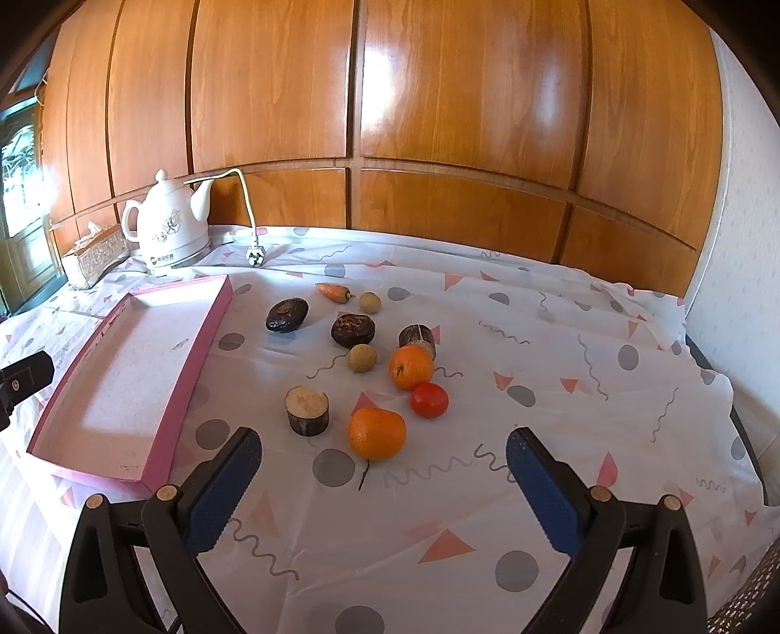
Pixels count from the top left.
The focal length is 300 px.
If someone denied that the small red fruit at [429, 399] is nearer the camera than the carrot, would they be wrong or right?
wrong

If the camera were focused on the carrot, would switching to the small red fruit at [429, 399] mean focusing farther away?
no

